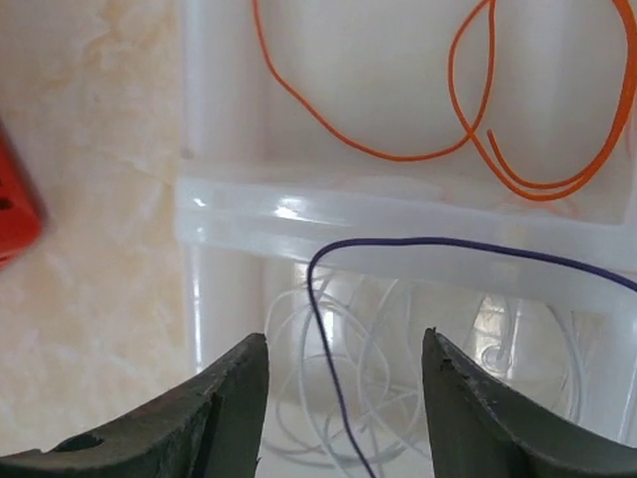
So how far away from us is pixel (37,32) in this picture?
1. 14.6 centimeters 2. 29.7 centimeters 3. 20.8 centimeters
2. 29.7 centimeters
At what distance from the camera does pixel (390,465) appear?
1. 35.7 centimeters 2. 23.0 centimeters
2. 23.0 centimeters
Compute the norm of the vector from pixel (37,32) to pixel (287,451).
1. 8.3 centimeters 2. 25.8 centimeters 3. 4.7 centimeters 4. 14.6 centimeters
2. 25.8 centimeters
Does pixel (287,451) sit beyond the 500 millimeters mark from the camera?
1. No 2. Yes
1. No
